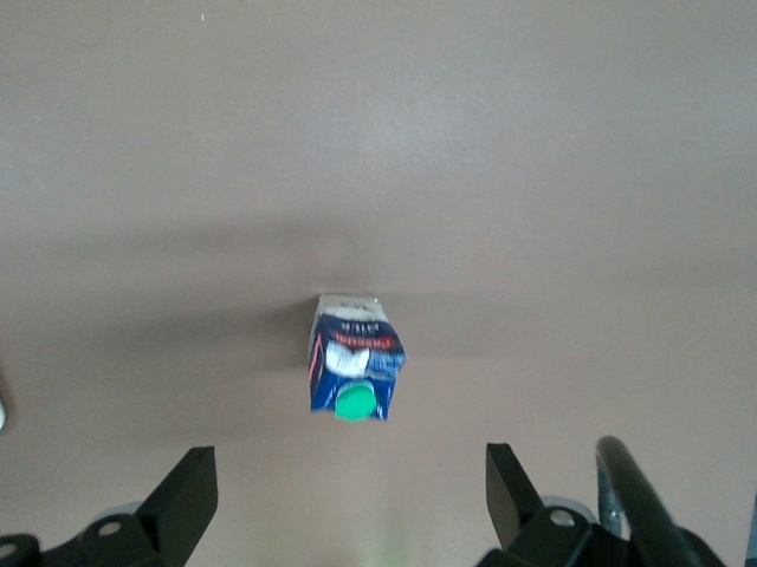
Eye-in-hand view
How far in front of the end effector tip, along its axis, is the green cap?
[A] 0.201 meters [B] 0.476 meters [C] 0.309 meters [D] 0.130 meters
A
